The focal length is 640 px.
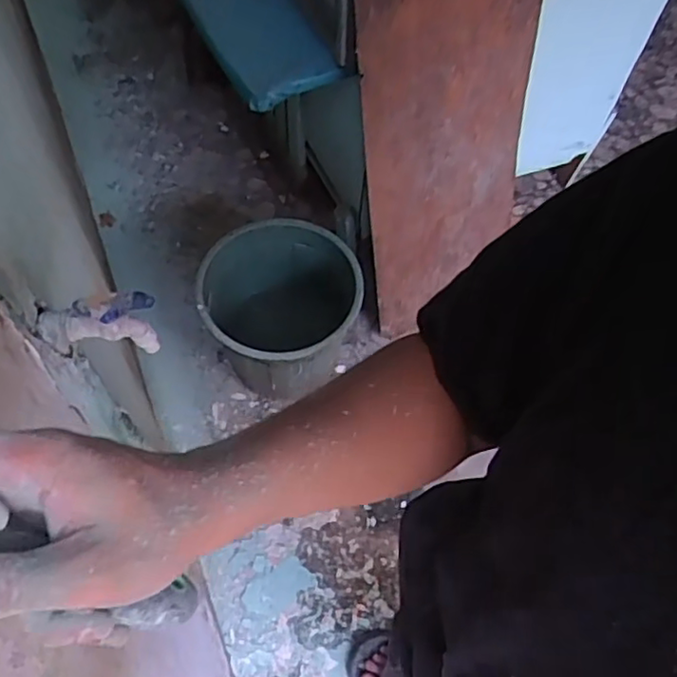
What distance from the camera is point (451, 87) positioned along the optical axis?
1250 mm

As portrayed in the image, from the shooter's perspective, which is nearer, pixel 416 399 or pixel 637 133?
pixel 416 399

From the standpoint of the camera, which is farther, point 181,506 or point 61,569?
point 181,506

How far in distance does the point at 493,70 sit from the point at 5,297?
1063 millimetres

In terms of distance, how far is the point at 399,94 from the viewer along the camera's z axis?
117.9 centimetres

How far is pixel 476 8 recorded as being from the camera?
1.145m

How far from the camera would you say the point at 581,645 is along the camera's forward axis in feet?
0.905

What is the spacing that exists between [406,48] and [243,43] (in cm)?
29.6

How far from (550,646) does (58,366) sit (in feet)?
1.708

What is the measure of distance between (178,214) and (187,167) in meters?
0.177

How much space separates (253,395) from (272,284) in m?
0.281

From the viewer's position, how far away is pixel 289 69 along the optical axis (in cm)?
115.3

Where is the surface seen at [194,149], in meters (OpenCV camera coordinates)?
(-0.452, -0.591, 1.999)

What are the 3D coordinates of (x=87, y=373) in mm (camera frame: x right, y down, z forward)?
(-273, 38, 697)

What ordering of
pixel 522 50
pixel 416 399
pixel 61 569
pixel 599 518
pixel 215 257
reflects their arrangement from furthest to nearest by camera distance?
pixel 215 257 → pixel 522 50 → pixel 416 399 → pixel 599 518 → pixel 61 569

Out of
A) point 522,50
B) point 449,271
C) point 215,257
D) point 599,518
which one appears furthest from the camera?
point 449,271

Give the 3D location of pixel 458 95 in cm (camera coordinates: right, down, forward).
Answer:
(23.9, -48.5, 126.6)

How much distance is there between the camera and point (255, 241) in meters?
1.446

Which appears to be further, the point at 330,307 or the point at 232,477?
the point at 330,307

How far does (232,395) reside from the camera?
157.7 centimetres

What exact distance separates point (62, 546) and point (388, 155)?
113.7 centimetres

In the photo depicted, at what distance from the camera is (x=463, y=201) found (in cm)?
150.3

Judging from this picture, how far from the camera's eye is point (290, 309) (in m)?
1.652
